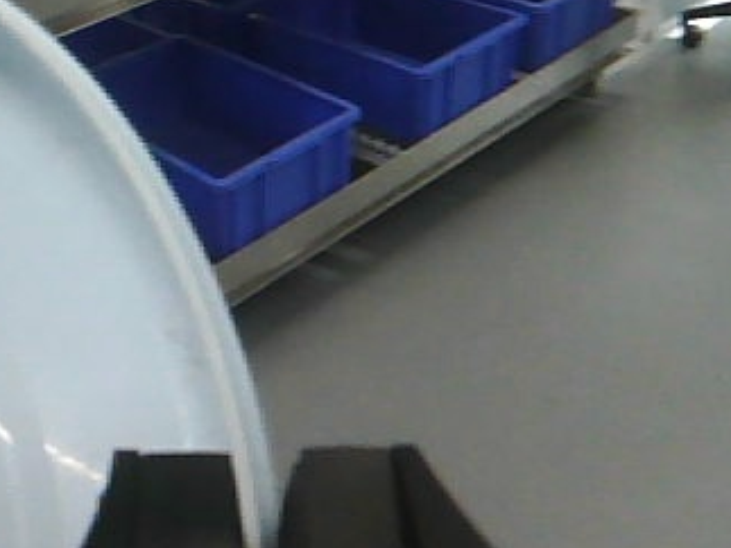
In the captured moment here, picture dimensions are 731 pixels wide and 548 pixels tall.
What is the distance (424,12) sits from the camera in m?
2.63

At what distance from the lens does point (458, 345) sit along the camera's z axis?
1.94m

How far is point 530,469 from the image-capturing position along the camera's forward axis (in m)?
1.64

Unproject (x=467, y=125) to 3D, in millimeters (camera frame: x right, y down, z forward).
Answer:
(213, -313, 2373)

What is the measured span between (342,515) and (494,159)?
8.216 ft

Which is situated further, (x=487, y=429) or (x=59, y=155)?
(x=487, y=429)

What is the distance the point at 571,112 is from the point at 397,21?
0.48 meters

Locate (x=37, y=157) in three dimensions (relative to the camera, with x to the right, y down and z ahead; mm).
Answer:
(-50, -18, 167)

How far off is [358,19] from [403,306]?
987mm

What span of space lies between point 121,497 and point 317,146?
6.230 feet

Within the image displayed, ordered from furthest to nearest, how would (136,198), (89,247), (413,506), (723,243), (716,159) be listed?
1. (716,159)
2. (723,243)
3. (89,247)
4. (136,198)
5. (413,506)

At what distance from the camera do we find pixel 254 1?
2462 mm

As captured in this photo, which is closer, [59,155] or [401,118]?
[59,155]

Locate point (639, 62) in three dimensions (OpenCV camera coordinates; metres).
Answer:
(0.710, -0.556, 2.995)

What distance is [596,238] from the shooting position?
7.220 ft

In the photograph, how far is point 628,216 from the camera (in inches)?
89.22

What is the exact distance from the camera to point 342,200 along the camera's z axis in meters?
2.09

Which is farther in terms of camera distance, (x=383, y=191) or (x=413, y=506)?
(x=383, y=191)

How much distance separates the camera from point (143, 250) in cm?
15.1

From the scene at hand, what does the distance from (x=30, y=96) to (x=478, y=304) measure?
1.91 m

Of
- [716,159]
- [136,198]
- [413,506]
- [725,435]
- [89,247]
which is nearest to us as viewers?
[413,506]

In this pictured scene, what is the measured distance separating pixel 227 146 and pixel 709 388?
3.482 feet

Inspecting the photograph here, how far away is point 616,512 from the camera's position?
1.56 metres
